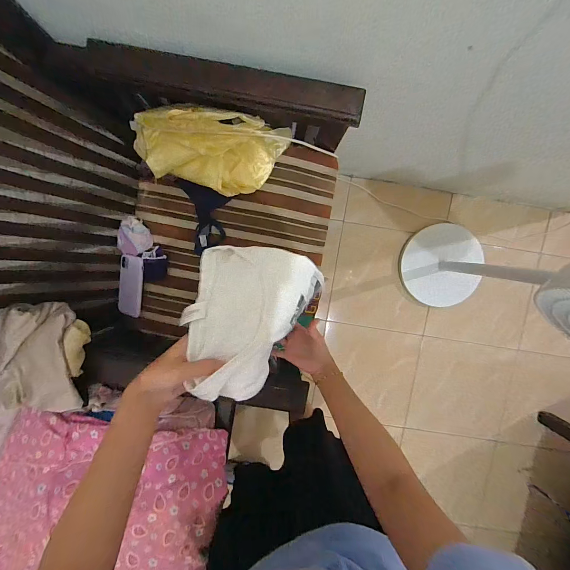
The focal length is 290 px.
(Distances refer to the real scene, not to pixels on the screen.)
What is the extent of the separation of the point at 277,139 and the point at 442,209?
79.3 cm

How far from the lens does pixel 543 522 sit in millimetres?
1083

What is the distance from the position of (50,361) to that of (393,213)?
111.0 centimetres

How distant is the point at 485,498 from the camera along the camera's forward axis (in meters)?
1.22

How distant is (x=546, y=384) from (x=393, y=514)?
1.23 metres

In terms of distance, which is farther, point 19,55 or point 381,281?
point 381,281

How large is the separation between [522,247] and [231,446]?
1.45 m

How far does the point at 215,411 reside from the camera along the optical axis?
70.8 cm

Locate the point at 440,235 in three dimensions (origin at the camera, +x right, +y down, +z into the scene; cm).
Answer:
(60.1, -19.6, 113.4)

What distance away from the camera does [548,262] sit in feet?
3.73

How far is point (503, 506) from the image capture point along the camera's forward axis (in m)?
1.19

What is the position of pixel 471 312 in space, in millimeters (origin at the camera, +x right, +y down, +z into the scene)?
(743, 108, 1167)

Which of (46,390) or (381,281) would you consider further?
(381,281)

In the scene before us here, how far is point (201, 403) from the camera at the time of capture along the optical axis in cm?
69.6

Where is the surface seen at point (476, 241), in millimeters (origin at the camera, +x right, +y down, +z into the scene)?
(743, -172, 1140)

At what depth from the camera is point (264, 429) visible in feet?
4.10

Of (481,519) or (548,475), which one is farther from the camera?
(481,519)

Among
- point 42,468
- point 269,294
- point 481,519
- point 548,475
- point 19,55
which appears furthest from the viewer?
point 481,519

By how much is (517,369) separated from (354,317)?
27.34 inches

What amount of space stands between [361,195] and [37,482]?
47.62 inches

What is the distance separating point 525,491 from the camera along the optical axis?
1153mm

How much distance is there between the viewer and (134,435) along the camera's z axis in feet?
1.05

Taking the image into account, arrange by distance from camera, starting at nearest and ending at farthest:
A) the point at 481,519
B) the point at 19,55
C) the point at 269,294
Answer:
1. the point at 269,294
2. the point at 19,55
3. the point at 481,519
